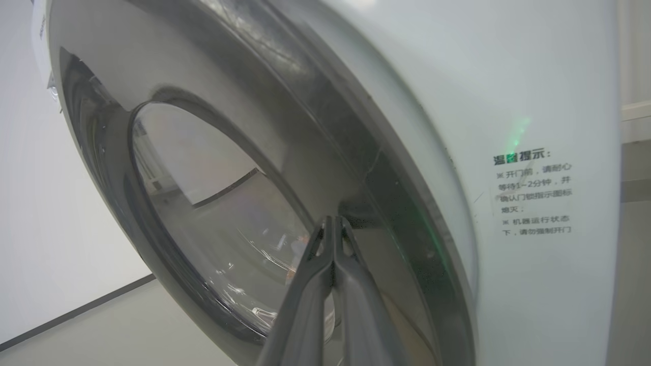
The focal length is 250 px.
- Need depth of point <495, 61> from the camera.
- 10.8 cm or so.
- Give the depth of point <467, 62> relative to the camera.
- Depth: 11.3 cm.
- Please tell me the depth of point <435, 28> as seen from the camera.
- About 11.3 cm.
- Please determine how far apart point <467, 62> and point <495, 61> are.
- It's about 1.1 cm.
